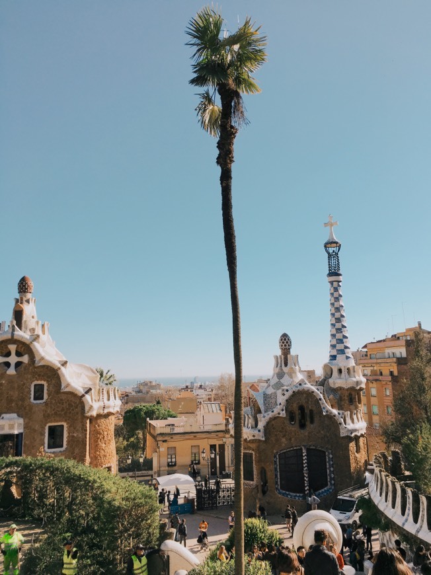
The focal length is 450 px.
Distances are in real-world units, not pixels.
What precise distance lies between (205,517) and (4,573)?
11960 mm

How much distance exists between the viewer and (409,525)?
37.0 feet

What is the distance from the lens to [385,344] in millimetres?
50344

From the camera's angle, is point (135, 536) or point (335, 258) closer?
point (135, 536)

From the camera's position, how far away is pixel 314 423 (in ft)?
72.1

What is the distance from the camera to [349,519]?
17.0 meters

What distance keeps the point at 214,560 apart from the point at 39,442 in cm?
1064

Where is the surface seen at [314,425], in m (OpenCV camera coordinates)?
(4.79, 6.67, 21.94)

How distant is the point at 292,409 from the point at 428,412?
9717 mm

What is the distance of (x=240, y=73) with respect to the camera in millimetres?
9445

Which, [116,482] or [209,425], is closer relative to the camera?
[116,482]

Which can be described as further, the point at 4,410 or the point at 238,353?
the point at 4,410

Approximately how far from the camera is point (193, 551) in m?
15.7

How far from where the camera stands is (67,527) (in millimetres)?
12516

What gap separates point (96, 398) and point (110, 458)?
3.01m

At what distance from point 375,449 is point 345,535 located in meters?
21.0

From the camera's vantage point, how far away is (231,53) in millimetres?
9344

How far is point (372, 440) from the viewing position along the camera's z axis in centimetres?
3434

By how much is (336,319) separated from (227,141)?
17.9 metres

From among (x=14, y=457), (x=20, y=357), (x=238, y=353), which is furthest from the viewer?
(x=20, y=357)

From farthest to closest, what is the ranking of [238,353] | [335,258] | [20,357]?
[335,258] > [20,357] > [238,353]

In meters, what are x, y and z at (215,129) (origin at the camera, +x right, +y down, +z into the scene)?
(-0.01, -3.64, 10.42)

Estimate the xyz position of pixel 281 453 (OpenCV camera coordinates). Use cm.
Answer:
(318, 804, 2191)
